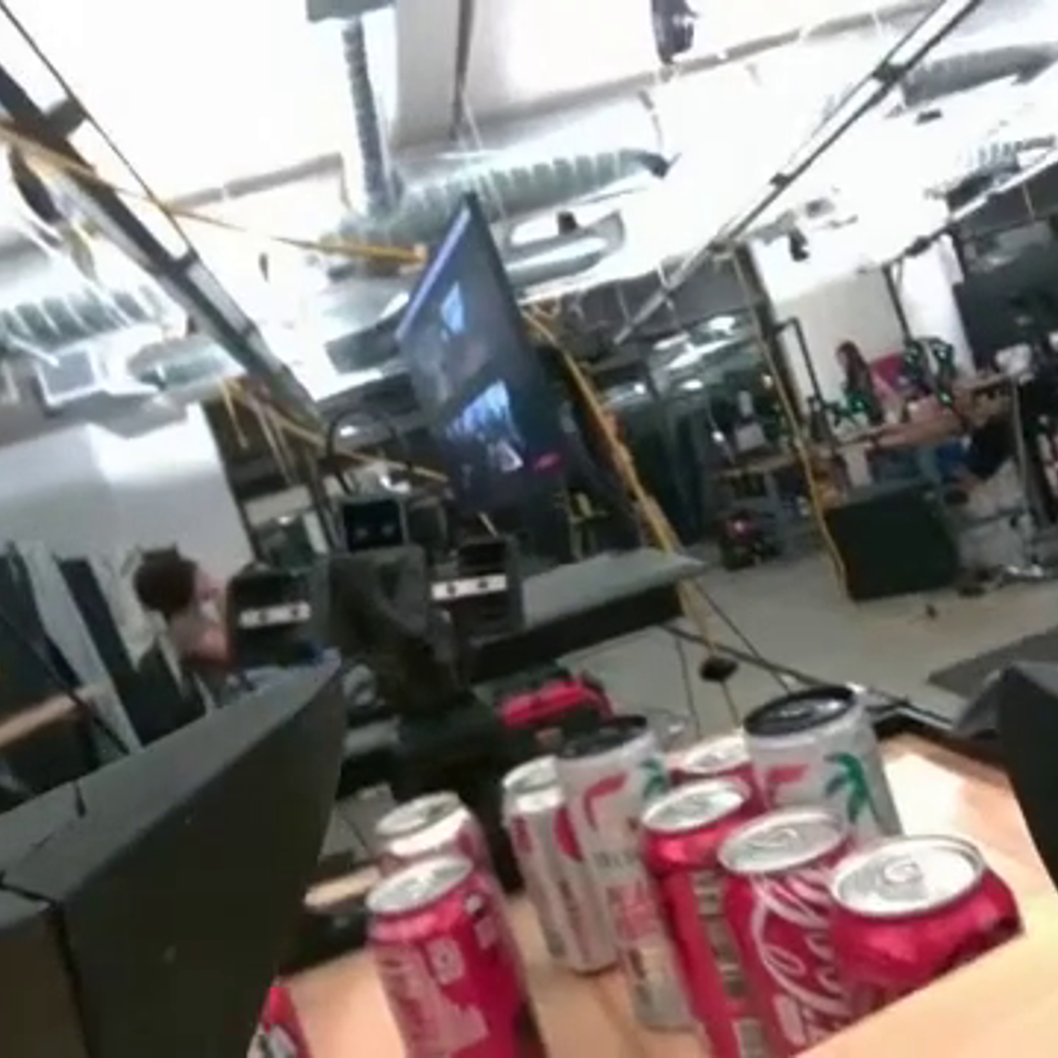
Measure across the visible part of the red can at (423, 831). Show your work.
Physical size ≈ 6.5 cm
Opposite edges: (374, 831), (480, 831)
Size in the image = 480 - 374 = 106 px
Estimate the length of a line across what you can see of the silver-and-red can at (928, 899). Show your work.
Physical size ≈ 5.9 cm
Opposite edges: (836, 946), (988, 869)
Size in the image = √((988 - 836)² + (946 - 869)²) = 170 px
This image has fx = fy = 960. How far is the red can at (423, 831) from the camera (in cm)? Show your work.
Distance = focal length · physical size / size in the image = 960 · 6.5 / 106 = 58.9 cm
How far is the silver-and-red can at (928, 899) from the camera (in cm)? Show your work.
Distance = focal length · physical size / size in the image = 960 · 5.9 / 170 = 33.3 cm
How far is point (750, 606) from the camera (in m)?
5.34
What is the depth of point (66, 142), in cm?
225.1
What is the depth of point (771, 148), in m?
5.11
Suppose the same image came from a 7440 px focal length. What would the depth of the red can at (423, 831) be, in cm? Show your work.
Distance = focal length · physical size / size in the image = 7440 · 6.5 / 106 = 456.2 cm
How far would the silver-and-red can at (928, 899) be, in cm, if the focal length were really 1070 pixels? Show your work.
Distance = focal length · physical size / size in the image = 1070 · 5.9 / 170 = 37.1 cm
